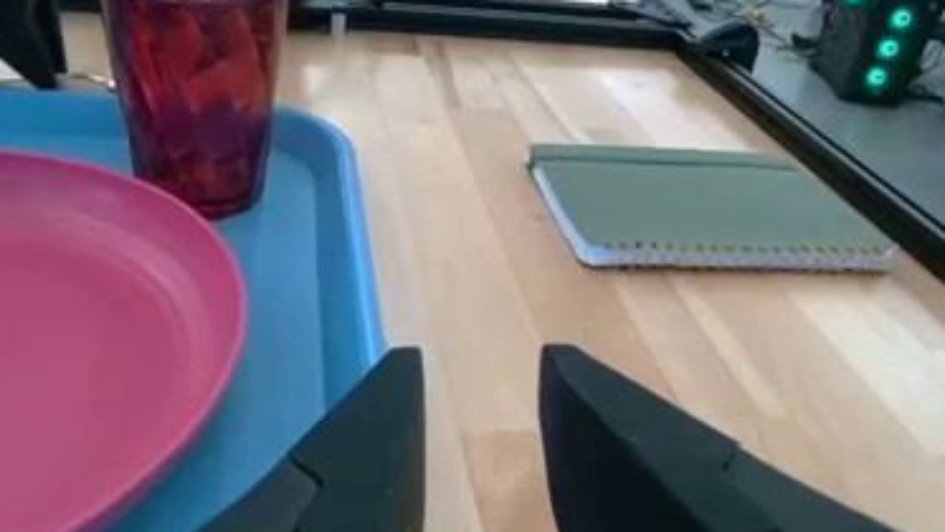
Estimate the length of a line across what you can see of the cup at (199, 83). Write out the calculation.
Actual span: about 7.2 cm
Edge pixels: (115, 76), (274, 91)
Apparent span = sqrt((274 - 115)^2 + (91 - 76)^2) = 160 px
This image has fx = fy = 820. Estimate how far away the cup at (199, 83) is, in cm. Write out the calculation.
Distance from the camera = focal length * actual span / apparent span = 820 * 7.2 / 160 = 36.9 cm
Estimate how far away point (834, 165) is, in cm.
53.4
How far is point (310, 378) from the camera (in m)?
0.319
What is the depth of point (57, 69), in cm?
49.1
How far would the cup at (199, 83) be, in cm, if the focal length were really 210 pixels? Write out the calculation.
Distance from the camera = focal length * actual span / apparent span = 210 * 7.2 / 160 = 9.4 cm
